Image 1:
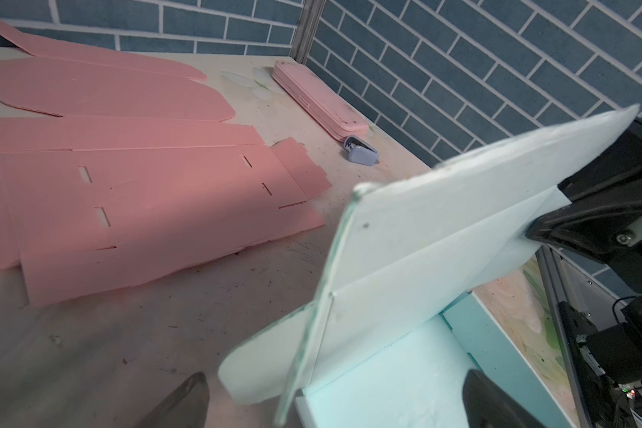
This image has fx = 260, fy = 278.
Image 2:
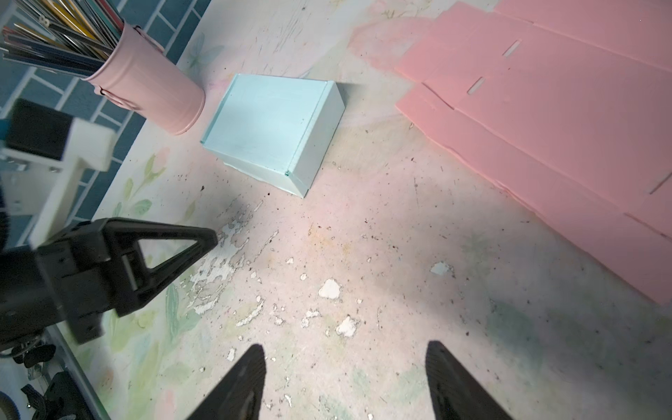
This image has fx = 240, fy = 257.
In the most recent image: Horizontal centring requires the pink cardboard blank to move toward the left.
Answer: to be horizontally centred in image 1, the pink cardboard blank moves right.
